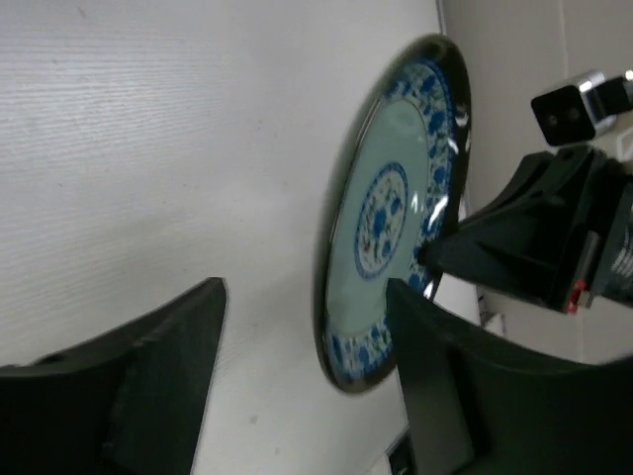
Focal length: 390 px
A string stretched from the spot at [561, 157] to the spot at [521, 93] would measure four hundred forty-two millimetres.
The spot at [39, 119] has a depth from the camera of two hundred twenty-five millimetres.
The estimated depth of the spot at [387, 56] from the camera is four hundred eighty-three millimetres.
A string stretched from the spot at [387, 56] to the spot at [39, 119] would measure three hundred ninety-four millimetres.
